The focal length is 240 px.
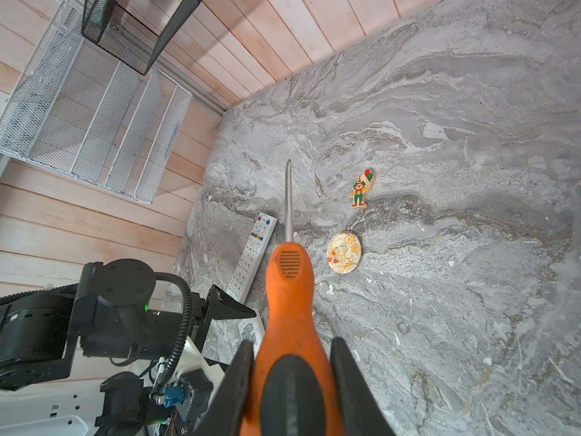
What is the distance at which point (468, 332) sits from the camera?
9.40 inches

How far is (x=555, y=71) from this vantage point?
0.827ft

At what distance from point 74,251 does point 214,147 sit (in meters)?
0.47

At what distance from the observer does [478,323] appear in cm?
23.6

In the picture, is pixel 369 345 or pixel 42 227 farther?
pixel 42 227

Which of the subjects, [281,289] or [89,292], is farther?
[89,292]

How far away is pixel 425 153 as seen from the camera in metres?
0.32

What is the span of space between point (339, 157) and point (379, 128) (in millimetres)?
75

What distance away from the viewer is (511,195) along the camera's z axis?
0.25m

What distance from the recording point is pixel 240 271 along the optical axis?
0.48m

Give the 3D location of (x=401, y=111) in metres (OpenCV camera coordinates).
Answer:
(0.165, -0.149, 0.362)

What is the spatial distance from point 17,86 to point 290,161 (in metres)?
0.55

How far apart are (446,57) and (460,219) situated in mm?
224

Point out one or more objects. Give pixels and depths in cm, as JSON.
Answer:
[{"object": "screwdriver", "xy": [289, 287], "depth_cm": 10.1}]

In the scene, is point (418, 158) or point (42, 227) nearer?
point (418, 158)

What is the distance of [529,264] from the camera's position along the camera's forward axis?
8.82 inches

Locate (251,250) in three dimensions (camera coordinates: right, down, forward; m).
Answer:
(-0.078, 0.059, 0.478)

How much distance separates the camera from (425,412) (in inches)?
9.59
